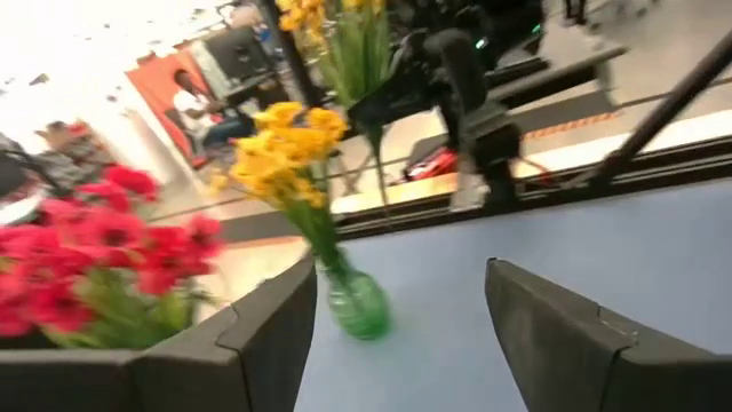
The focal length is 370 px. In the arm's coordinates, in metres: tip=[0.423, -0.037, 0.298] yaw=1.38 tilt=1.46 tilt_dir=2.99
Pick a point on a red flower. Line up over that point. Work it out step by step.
Red flower: pixel (133, 179)
Going straight down, the gripper lands: below the picture
Gap right in the picture ≈ -0.173 m
Gap up in the picture ≈ 0.149 m
Picture right, in the arm's axes = (cos(yaw), sin(yaw)) = (cos(1.38), sin(1.38)) = (0.190, 0.982)
Picture up, in the arm's axes = (-sin(yaw), cos(yaw)) = (-0.982, 0.190)
Move = gap right × picture right + gap up × picture up = -0.173 × (0.190, 0.982) + 0.149 × (-0.982, 0.190) = (-0.179, -0.142) m
New position = tip + move = (0.423, -0.037) + (-0.179, -0.142) = (0.244, -0.179) m
Length of the move = √((-0.179)² + (-0.142)²) = 0.228 m
Lined up before the move (within 0.02 m)? 0.228 ≥ 0.02, so no
